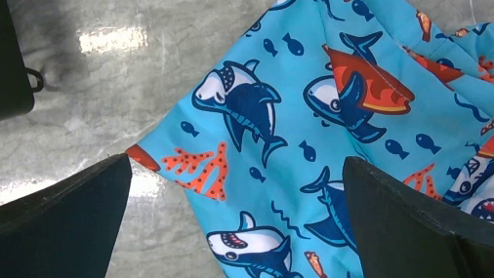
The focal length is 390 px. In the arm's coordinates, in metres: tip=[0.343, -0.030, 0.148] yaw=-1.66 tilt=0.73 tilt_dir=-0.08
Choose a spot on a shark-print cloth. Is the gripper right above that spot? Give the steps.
Shark-print cloth: pixel (343, 72)
Going straight down, the gripper lands at: (244, 121)
Gap right in the image: about 0.063 m
Gap up in the image: about 0.032 m
Image right, in the arm's axes = (cos(yaw), sin(yaw)) = (cos(-1.66), sin(-1.66)) = (-0.089, -0.996)
Image up, in the arm's axes = (-sin(yaw), cos(yaw)) = (0.996, -0.089)
Move = gap right * image right + gap up * image up = 0.063 * (-0.089, -0.996) + 0.032 * (0.996, -0.089) = (0.026, -0.066) m
New position = tip + move = (0.343, -0.030) + (0.026, -0.066) = (0.369, -0.096) m
Distance to move = sqrt(0.026^2 + (-0.066)^2) = 0.071 m
Lined up (within 0.02 m)? 0.071 >= 0.02, so no
